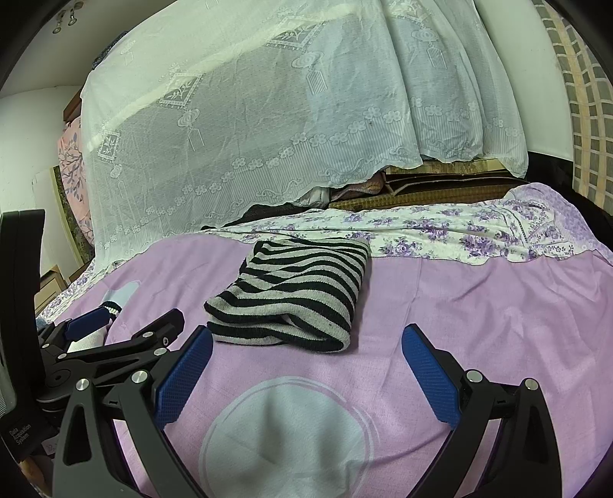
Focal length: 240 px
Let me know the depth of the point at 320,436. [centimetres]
roughly 16.0 centimetres
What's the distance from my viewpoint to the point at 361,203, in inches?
roughly 27.0 inches
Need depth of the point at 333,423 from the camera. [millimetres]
roughly 170 millimetres
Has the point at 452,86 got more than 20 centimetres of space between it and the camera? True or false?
true
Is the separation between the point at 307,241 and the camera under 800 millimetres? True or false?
true
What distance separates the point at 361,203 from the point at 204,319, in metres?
roughly 0.537 metres
